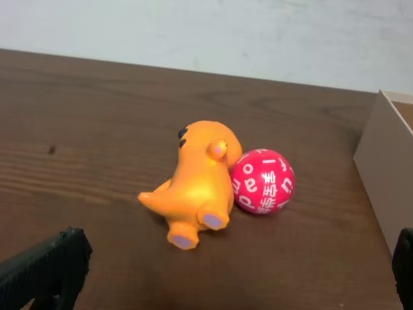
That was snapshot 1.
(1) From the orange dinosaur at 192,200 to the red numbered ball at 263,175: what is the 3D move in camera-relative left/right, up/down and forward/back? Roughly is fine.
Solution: right 0.06 m, then up 0.01 m, then forward 0.04 m
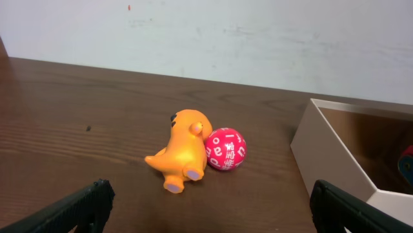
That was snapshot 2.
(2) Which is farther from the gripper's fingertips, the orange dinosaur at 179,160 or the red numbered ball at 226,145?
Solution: the red numbered ball
